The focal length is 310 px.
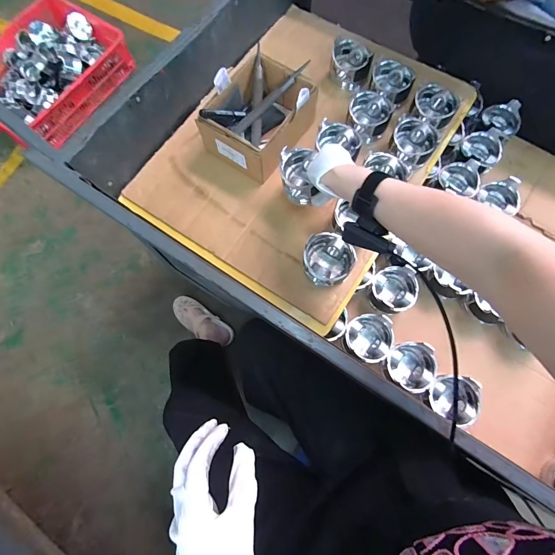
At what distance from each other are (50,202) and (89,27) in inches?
30.03

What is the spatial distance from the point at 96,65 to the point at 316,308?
1.450m

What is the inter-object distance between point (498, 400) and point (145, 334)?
1.032 m

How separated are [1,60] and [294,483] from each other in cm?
196.6

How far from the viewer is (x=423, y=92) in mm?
641

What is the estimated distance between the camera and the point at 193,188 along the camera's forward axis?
2.110ft

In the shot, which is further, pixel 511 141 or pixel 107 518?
pixel 107 518

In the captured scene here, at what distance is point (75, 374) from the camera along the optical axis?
3.512 feet

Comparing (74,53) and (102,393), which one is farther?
(74,53)

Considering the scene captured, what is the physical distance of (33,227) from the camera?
127.3 cm

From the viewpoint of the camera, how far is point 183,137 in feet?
2.213

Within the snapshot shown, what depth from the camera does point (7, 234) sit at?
1.262 metres

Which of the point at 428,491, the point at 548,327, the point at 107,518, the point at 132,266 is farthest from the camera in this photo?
the point at 132,266

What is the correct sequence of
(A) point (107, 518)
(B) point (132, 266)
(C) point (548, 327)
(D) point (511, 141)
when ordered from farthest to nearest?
(B) point (132, 266)
(A) point (107, 518)
(D) point (511, 141)
(C) point (548, 327)

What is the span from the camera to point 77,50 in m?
1.266

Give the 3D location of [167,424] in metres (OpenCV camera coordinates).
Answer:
(-0.212, 0.285, 0.609)

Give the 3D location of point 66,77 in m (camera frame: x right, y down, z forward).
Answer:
(-0.857, -0.813, 1.282)

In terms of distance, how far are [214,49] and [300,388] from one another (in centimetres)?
68.0

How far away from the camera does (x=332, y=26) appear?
2.565ft

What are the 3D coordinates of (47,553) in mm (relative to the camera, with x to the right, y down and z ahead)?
(-550, 662, 755)

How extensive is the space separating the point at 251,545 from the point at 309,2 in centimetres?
105.2

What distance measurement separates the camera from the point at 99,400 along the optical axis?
1049 mm

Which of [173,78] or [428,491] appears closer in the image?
[428,491]
